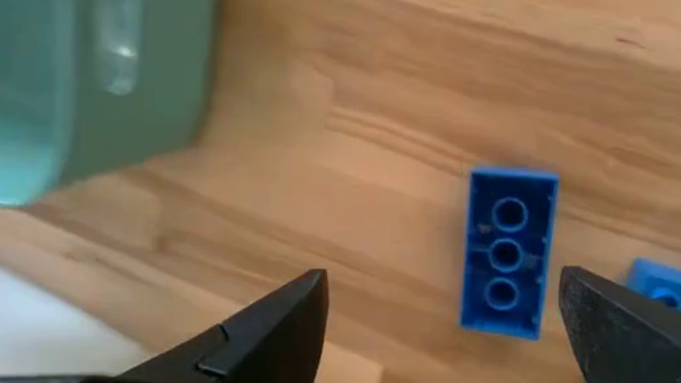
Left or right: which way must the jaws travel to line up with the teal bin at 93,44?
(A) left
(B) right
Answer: A
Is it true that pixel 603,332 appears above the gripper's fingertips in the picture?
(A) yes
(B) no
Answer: B
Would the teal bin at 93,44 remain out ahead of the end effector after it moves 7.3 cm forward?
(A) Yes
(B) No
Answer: B
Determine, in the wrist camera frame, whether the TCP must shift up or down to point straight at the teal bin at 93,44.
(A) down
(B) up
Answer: B
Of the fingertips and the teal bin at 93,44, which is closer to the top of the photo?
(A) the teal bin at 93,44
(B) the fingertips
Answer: A
